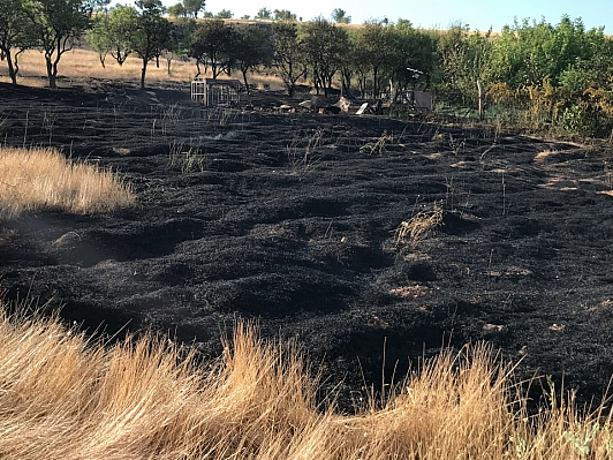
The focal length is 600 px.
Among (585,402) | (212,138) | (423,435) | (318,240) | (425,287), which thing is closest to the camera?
(423,435)

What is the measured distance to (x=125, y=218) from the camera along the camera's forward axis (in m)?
7.04

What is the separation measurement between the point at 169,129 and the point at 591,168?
9.98 meters

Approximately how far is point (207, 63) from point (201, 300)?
39.2m

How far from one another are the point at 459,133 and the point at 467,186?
8478 mm

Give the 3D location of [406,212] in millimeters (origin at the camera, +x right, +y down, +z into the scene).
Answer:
(1330, -231, 8095)

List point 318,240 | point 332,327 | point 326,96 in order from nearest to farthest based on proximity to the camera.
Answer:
1. point 332,327
2. point 318,240
3. point 326,96

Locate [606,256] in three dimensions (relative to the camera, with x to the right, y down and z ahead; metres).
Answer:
(3.31, 0.29, 6.72)

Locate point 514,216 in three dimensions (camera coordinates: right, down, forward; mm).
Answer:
(2836, -189, 8293)

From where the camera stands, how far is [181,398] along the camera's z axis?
2762 mm

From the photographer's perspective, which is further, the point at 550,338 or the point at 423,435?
the point at 550,338

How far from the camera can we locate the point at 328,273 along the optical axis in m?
5.65

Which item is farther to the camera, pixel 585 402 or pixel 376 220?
pixel 376 220

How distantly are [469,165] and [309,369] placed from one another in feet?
33.9

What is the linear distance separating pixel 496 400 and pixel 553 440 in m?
0.41

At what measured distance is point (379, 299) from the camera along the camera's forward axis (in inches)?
197

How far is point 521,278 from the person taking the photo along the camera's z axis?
5.74 meters

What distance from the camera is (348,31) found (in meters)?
32.6

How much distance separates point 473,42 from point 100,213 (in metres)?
22.6

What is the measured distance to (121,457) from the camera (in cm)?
234

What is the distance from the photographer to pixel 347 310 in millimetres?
4733

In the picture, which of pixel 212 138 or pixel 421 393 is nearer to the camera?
pixel 421 393

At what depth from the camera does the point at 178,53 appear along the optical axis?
126 feet
